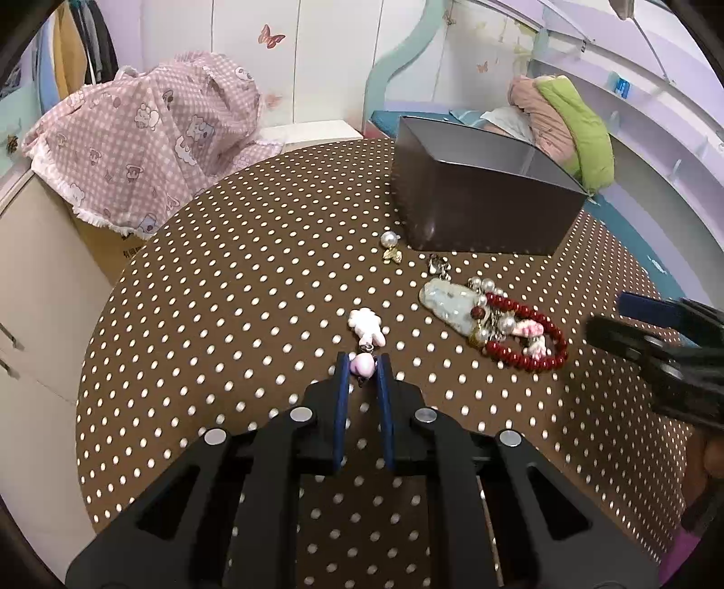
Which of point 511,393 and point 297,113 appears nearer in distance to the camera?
point 511,393

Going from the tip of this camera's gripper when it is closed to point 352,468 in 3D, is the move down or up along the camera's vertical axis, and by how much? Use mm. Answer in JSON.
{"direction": "down", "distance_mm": 40}

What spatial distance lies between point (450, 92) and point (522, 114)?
1.601ft

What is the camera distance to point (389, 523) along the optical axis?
3.34 inches

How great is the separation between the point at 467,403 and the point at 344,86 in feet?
4.901

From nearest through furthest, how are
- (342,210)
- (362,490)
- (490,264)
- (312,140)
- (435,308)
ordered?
(362,490) → (435,308) → (490,264) → (342,210) → (312,140)

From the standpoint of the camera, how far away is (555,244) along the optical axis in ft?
0.638

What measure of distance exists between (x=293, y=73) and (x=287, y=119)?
25.6 centimetres

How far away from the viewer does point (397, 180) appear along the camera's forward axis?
210 mm

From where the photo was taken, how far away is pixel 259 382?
12.1 centimetres

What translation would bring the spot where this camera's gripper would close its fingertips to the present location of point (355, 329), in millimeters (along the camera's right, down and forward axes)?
(-3, -16, 12)

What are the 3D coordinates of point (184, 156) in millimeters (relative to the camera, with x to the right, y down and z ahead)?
(-441, -334, 526)

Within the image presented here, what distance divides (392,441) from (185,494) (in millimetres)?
57

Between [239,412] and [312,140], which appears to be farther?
[312,140]

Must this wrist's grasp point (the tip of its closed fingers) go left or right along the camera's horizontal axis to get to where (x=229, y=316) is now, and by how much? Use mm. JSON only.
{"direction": "left", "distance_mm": 73}

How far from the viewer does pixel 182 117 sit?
0.501 m

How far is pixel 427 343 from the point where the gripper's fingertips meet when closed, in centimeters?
3.8

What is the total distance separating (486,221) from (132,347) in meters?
0.239

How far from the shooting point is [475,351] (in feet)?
0.465

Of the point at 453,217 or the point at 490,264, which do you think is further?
the point at 490,264

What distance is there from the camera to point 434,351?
5.52 inches

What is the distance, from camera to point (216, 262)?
166 millimetres

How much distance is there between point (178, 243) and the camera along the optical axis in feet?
0.571

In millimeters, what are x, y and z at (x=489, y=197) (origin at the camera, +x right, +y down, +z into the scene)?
(80, -59, 156)

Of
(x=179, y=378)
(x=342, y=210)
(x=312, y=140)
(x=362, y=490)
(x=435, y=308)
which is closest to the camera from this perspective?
(x=362, y=490)

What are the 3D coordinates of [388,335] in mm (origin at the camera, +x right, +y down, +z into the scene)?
(14, 23, 144)

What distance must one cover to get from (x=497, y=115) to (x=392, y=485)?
1.567 m
